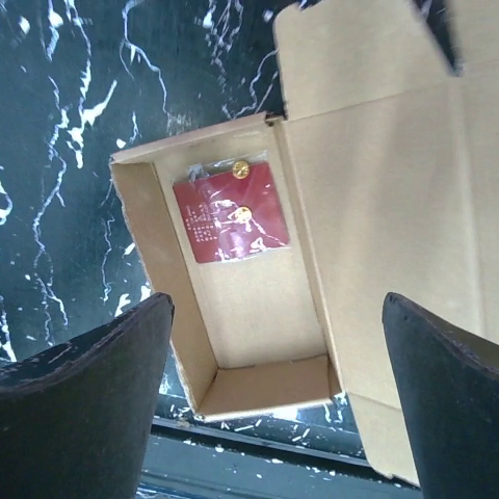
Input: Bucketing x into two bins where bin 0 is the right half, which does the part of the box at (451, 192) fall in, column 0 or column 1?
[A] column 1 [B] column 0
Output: [B] column 0
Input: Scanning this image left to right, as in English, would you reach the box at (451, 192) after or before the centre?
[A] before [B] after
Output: [B] after
